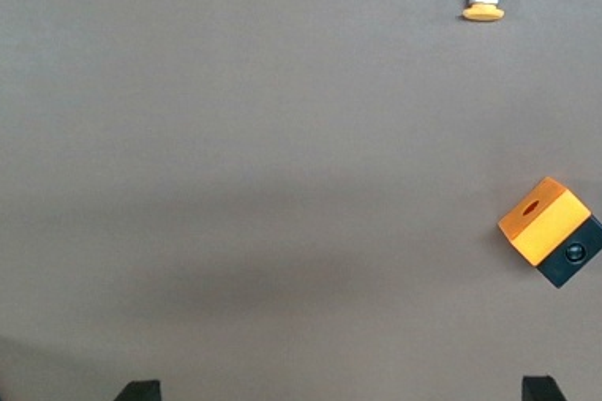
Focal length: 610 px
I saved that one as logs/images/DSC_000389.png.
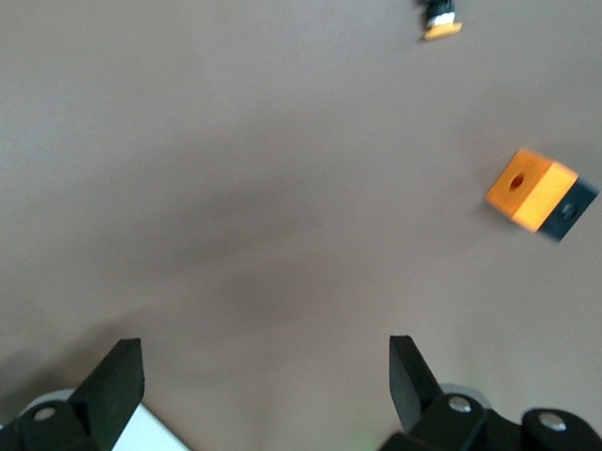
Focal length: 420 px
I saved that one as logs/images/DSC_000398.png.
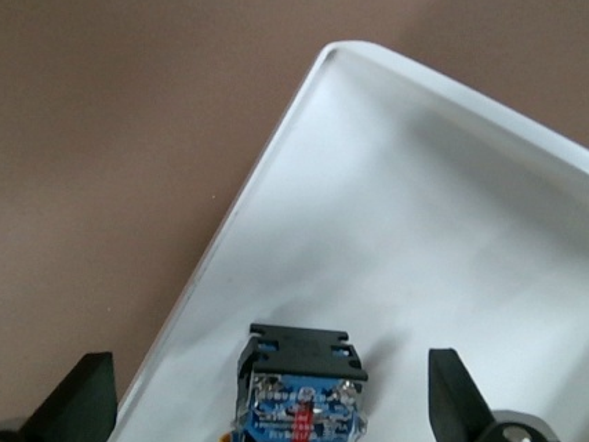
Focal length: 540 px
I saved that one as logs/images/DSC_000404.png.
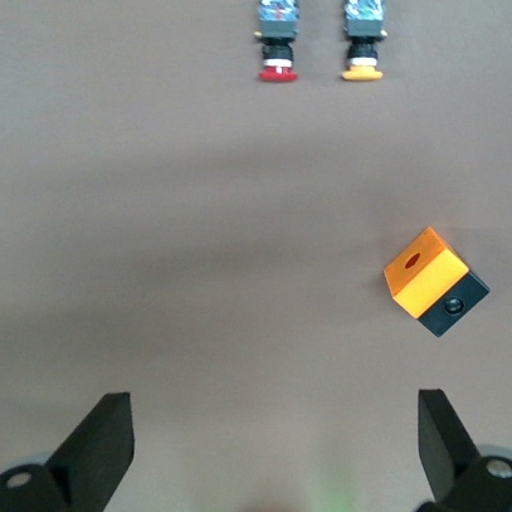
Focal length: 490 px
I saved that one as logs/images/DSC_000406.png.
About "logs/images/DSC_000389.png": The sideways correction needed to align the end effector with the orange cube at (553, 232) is 0.17 m to the right.
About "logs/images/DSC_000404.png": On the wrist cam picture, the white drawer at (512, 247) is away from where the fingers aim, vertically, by 0.03 m up.
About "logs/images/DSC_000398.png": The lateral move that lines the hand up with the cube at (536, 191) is 0.28 m to the right.
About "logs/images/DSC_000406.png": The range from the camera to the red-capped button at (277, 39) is 0.46 m.
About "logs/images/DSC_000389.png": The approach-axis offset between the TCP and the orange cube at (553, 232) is 0.39 m.
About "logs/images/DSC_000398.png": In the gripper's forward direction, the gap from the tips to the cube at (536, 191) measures 0.29 m.
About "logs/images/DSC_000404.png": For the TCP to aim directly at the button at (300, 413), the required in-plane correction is 0.01 m to the right and 0.01 m down.
